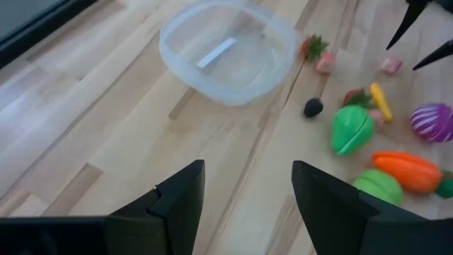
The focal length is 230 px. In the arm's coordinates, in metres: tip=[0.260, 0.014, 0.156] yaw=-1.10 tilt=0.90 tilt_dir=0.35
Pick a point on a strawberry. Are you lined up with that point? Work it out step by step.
Strawberry: pixel (311, 48)
Spot straight below the gripper: (216, 223)
Offset right in the image ~ 0.142 m
Offset up in the image ~ 0.257 m
Image right, in the arm's axes = (cos(yaw), sin(yaw)) = (cos(-1.10), sin(-1.10)) = (0.454, -0.891)
Image up, in the arm's axes = (-sin(yaw), cos(yaw)) = (0.891, 0.454)
Move = offset right * image right + offset up * image up = 0.142 * (0.454, -0.891) + 0.257 * (0.891, 0.454) = (0.293, -0.010) m
Goal = tip + move = (0.260, 0.014) + (0.293, -0.010) = (0.553, 0.004) m
Distance to move = sqrt(0.293**2 + (-0.010)**2) = 0.293 m
Lined up (within 0.02 m)? 0.293 >= 0.02, so no
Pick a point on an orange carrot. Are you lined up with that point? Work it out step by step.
Orange carrot: pixel (407, 170)
Spot straight below the gripper: (216, 223)
Offset right in the image ~ 0.218 m
Offset up in the image ~ 0.055 m
Image right, in the arm's axes = (cos(yaw), sin(yaw)) = (cos(-1.10), sin(-1.10)) = (0.454, -0.891)
Image up, in the arm's axes = (-sin(yaw), cos(yaw)) = (0.891, 0.454)
Move = offset right * image right + offset up * image up = 0.218 * (0.454, -0.891) + 0.055 * (0.891, 0.454) = (0.148, -0.169) m
Goal = tip + move = (0.260, 0.014) + (0.148, -0.169) = (0.408, -0.155) m
Distance to move = sqrt(0.148**2 + (-0.169)**2) = 0.225 m
Lined up (within 0.02 m)? 0.225 >= 0.02, so no
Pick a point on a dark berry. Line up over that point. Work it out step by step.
Dark berry: pixel (313, 106)
Spot straight below the gripper: (216, 223)
Offset right in the image ~ 0.124 m
Offset up in the image ~ 0.144 m
Image right, in the arm's axes = (cos(yaw), sin(yaw)) = (cos(-1.10), sin(-1.10)) = (0.454, -0.891)
Image up, in the arm's axes = (-sin(yaw), cos(yaw)) = (0.891, 0.454)
Move = offset right * image right + offset up * image up = 0.124 * (0.454, -0.891) + 0.144 * (0.891, 0.454) = (0.185, -0.045) m
Goal = tip + move = (0.260, 0.014) + (0.185, -0.045) = (0.445, -0.031) m
Distance to move = sqrt(0.185**2 + (-0.045)**2) = 0.190 m
Already lined up (within 0.02 m)? 0.190 >= 0.02, so no
